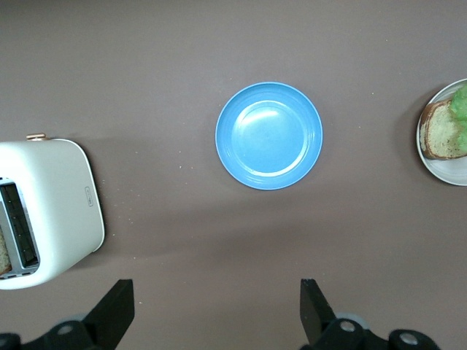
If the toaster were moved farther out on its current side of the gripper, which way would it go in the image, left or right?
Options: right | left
left

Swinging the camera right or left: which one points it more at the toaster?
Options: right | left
left

